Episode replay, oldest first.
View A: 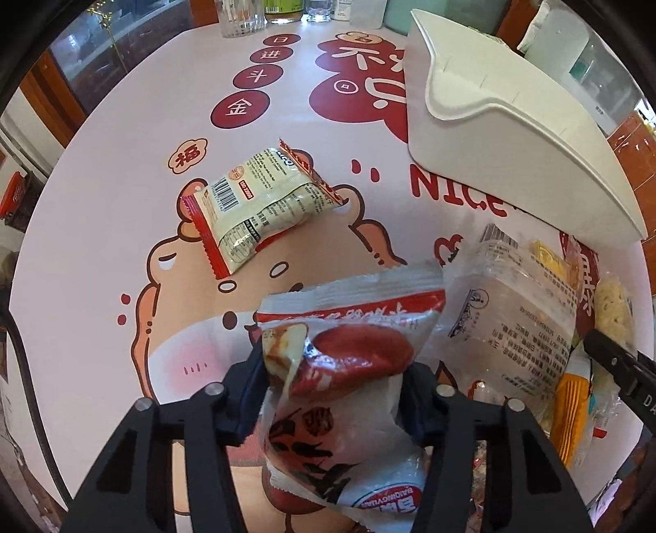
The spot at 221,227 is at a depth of 133 millimetres.
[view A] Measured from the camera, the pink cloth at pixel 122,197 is 153 millimetres away.
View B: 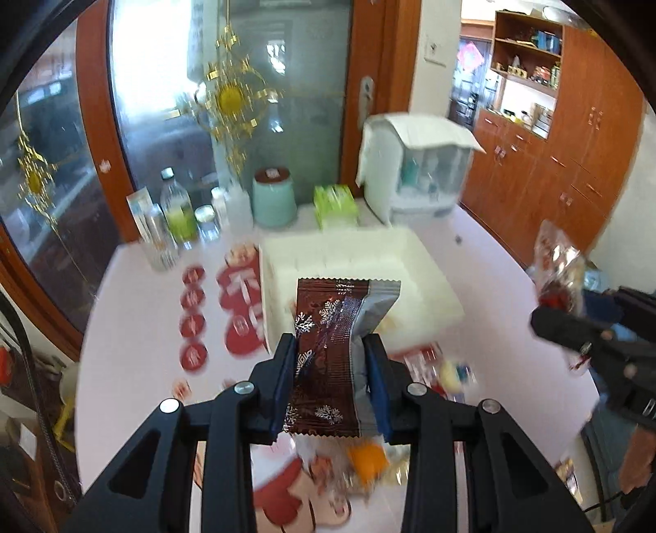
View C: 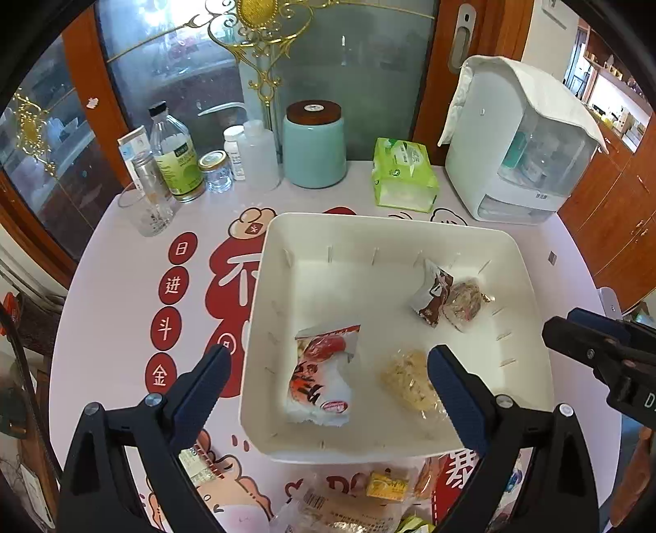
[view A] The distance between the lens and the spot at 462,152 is 136 millimetres.
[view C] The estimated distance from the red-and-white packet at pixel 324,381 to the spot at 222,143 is 467 millimetres.
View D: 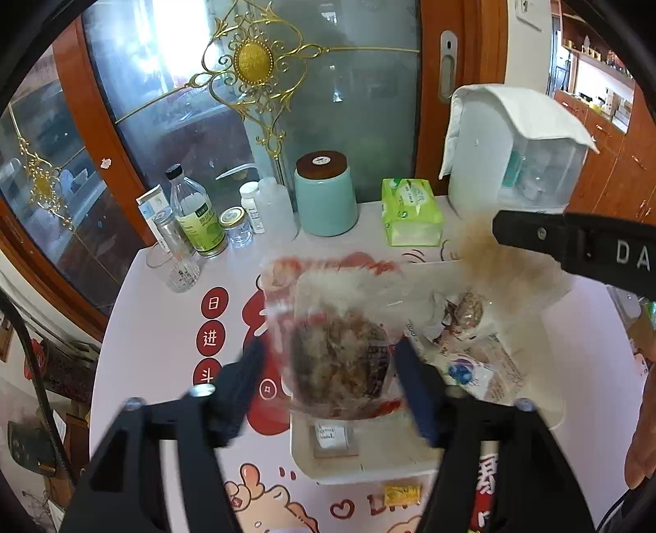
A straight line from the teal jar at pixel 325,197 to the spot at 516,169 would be 356 millimetres long.
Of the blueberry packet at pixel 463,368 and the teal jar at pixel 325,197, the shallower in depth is the blueberry packet.
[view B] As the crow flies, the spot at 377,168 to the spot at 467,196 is 1963 millimetres.
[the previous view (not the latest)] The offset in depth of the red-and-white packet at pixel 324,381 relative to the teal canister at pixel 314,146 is -140 millimetres.
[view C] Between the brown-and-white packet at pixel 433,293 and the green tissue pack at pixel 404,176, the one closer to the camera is the brown-and-white packet.
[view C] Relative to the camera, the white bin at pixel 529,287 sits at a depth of 231 millimetres.
